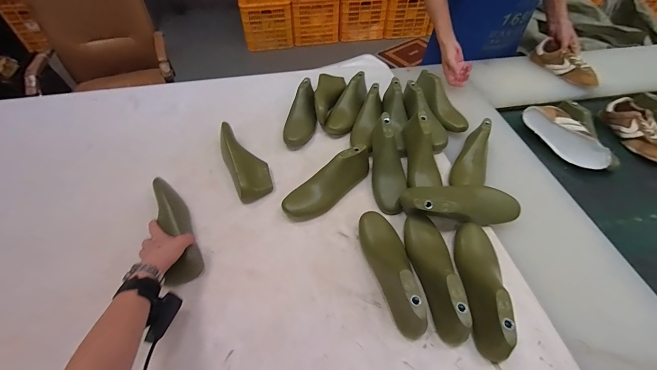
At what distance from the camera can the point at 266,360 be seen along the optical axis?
19.32 inches

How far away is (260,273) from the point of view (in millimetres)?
580

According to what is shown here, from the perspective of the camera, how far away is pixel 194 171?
2.383ft

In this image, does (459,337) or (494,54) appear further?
(494,54)

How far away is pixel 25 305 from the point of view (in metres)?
0.54

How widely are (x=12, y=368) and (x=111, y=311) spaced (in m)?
0.31

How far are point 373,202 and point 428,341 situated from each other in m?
0.29

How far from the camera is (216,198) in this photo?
0.69 m

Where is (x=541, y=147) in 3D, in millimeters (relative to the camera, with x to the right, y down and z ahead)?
(610, -108, 870)

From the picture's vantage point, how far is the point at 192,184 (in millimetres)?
712

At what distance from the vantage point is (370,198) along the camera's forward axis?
26.87 inches

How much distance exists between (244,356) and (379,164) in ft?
1.51

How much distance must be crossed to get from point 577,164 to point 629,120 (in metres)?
0.27

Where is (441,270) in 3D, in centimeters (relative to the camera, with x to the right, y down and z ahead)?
(18.7, 14.1, 50.3)

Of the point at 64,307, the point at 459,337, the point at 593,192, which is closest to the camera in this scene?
the point at 459,337

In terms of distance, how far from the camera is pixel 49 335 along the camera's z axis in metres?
0.55

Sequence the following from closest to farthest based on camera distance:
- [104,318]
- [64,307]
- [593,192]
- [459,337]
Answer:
[104,318] → [459,337] → [64,307] → [593,192]

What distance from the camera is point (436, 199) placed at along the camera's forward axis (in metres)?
0.59

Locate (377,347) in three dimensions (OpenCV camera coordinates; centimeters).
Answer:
(8.1, 27.1, 50.7)

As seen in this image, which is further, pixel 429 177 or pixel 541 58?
pixel 541 58

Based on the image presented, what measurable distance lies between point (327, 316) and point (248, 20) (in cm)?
257.1

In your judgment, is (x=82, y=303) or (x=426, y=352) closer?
(x=426, y=352)

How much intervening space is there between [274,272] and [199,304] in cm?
14.3
